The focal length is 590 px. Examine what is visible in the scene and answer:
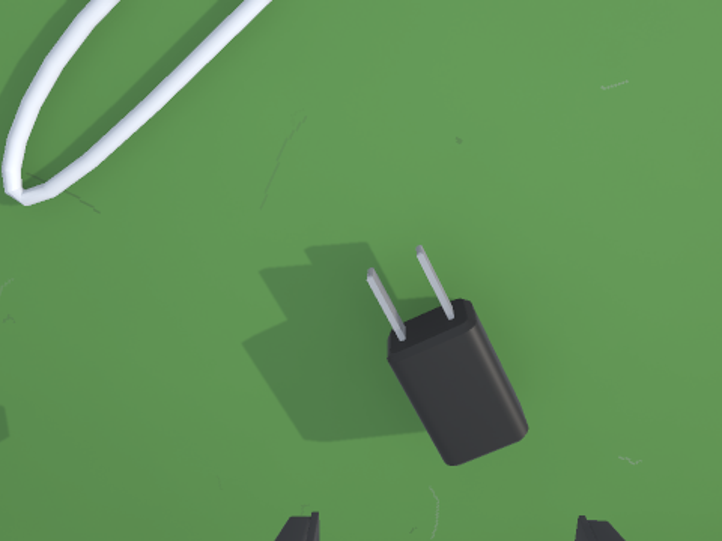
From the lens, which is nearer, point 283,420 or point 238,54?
point 238,54

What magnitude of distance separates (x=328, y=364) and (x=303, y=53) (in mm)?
77

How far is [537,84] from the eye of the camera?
130 millimetres

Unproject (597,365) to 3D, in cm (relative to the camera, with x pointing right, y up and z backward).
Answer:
(6.3, -2.5, -15.3)

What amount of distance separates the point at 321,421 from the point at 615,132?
0.105 m

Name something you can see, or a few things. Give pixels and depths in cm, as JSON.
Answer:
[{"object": "plug", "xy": [452, 374], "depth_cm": 13.6}]

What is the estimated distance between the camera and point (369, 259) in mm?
147

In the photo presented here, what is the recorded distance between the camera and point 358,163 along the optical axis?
0.139 metres

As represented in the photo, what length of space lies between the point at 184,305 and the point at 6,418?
62 millimetres

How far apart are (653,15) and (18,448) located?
0.195 meters

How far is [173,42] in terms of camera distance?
0.433 feet

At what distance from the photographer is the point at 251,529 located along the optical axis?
178 mm

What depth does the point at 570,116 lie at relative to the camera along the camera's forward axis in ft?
0.433

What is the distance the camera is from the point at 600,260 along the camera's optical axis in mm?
143

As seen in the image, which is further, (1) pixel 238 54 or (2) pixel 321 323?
(2) pixel 321 323

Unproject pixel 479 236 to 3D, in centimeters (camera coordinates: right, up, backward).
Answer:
(2.9, 0.8, -14.3)

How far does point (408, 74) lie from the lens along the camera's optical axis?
131 mm
